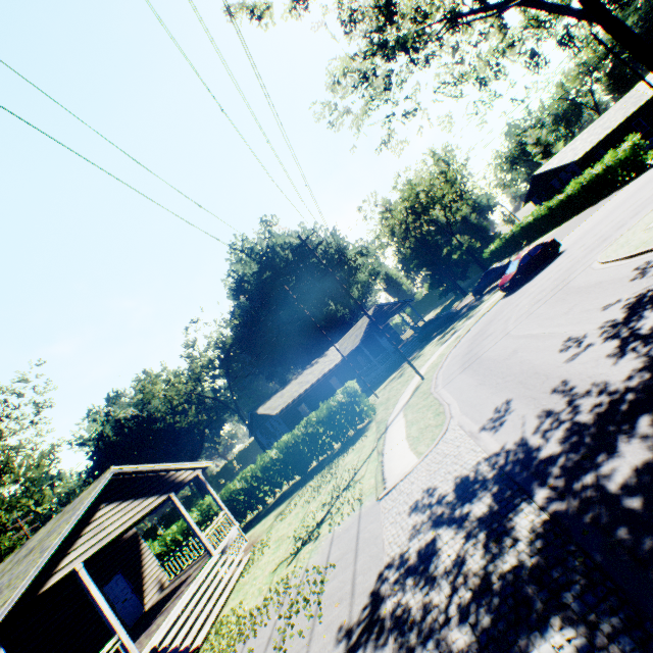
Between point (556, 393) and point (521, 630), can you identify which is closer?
point (521, 630)

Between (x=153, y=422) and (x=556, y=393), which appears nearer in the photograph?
(x=556, y=393)

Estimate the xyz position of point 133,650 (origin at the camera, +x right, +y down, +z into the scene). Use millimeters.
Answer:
(-5968, 9999, 10078)

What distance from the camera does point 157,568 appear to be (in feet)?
58.2

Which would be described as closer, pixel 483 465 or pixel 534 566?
pixel 534 566

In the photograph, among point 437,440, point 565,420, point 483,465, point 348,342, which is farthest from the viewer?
point 348,342

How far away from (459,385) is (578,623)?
429 inches

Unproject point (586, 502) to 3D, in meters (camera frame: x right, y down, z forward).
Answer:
(3.85, 2.61, 4.84)

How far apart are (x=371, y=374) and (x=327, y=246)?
114 feet

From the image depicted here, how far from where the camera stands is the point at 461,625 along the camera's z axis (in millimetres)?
4570

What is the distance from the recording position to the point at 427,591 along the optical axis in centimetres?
558

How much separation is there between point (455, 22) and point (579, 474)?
20244mm

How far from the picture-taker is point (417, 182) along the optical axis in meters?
40.4

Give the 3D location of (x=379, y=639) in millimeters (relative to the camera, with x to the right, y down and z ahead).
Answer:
(885, 5268, 5500)

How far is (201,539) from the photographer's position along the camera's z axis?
15039 mm

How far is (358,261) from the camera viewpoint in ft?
227

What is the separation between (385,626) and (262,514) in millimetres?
16968

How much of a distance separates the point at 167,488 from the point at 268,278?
36436mm

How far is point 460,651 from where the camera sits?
14.1 ft

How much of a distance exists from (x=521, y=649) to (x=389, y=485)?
21.8 ft

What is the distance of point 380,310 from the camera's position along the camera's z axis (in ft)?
125

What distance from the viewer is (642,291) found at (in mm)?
9297

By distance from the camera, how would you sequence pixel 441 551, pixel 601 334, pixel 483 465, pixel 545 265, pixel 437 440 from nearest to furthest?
pixel 441 551, pixel 483 465, pixel 601 334, pixel 437 440, pixel 545 265
